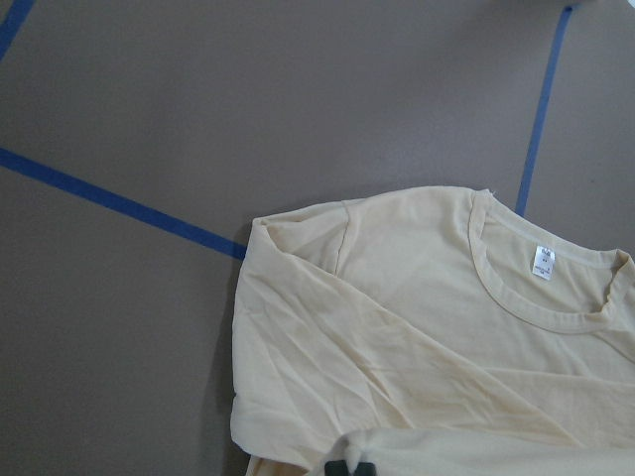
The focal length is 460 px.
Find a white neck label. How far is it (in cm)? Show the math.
Location: (546, 257)
Edge pixels: (541, 276), (546, 248)
Size in the image = √((546 - 541)² + (276 - 248)²) = 28 px
Physical size ≈ 2.6 cm
Distance = focal length · physical size / size in the image = 460 · 2.6 / 28 = 42.7 cm
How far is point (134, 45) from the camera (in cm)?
30.9
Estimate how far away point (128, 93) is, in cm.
30.3
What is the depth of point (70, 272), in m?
0.276
